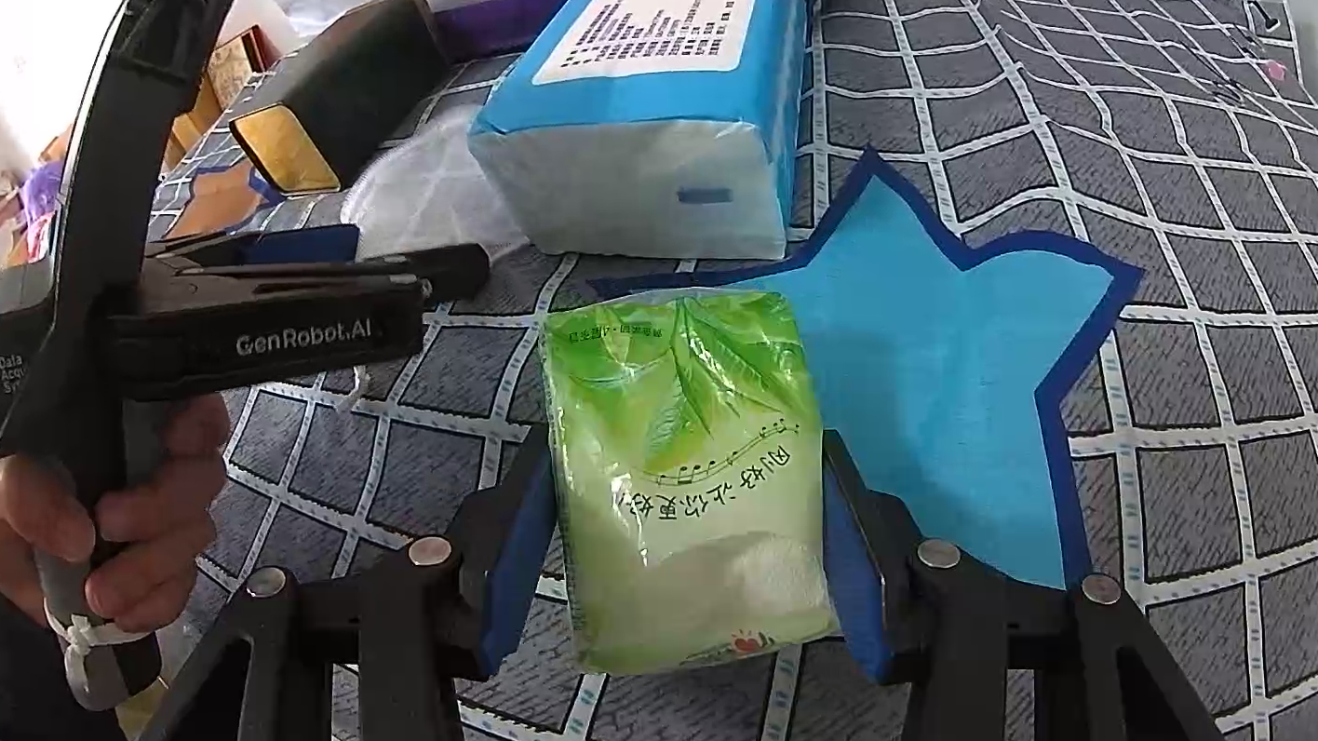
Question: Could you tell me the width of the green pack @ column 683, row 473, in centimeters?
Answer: roughly 5.0 cm

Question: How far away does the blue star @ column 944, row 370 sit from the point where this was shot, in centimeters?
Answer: roughly 13.3 cm

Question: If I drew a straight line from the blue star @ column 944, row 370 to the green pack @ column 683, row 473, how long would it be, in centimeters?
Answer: roughly 7.4 cm

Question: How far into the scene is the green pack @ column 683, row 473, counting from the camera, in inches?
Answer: roughly 4.0 in

